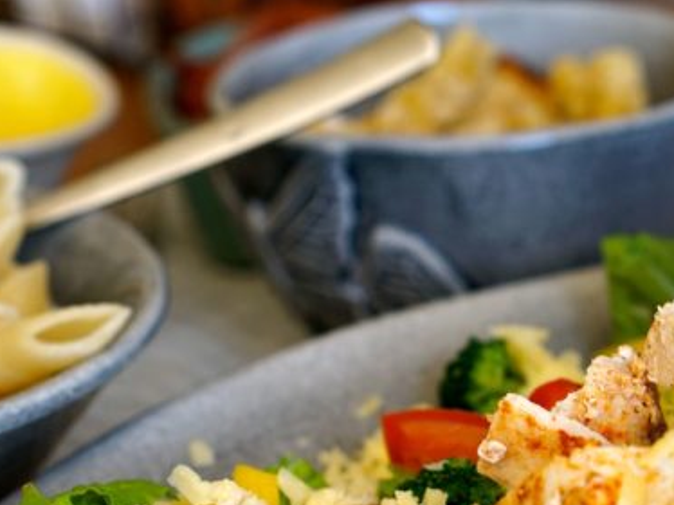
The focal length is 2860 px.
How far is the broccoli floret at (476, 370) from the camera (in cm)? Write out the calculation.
Endpoints: (439, 385), (525, 385)
True span ≈ 1.8 cm
Span in pixels = 525 - 439 = 86 px
Depth = focal length × true span / span in pixels = 2860 × 1.8 / 86 = 59.9 cm
